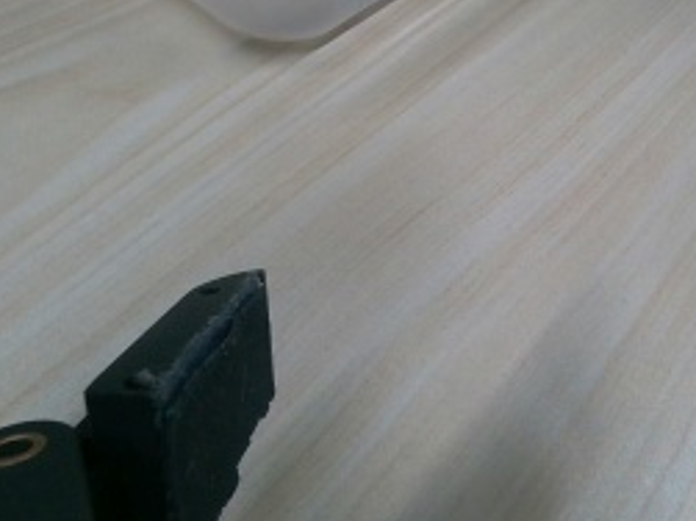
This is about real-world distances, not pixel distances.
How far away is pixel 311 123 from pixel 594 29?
0.344 feet

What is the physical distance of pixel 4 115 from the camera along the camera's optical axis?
6.23 inches

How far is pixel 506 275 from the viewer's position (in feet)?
0.47

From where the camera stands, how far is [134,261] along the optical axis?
0.14 meters

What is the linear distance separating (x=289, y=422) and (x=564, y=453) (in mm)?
58

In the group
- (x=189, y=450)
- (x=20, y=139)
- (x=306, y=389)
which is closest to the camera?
(x=189, y=450)

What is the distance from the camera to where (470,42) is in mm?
184

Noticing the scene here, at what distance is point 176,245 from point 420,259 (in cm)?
5.6

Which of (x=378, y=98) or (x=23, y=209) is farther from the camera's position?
(x=378, y=98)

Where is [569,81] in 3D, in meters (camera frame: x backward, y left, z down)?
(-0.179, -0.069, -0.056)

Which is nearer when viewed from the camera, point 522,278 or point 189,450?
point 189,450

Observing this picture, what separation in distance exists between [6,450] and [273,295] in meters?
0.07

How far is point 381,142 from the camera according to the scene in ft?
0.53

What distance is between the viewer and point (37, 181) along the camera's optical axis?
149mm

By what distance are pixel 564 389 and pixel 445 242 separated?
0.04 m

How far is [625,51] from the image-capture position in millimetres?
188

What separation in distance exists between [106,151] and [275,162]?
0.04 meters

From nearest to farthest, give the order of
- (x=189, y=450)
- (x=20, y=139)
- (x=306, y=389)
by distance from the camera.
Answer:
(x=189, y=450) → (x=306, y=389) → (x=20, y=139)

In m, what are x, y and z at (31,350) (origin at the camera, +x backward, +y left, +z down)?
(-0.129, 0.062, 0.018)

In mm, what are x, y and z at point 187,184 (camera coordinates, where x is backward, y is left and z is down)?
(-151, 38, -18)

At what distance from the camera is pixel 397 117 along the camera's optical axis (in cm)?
16.6

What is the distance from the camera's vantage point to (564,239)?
14.9 cm

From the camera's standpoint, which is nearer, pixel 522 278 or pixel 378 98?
pixel 522 278
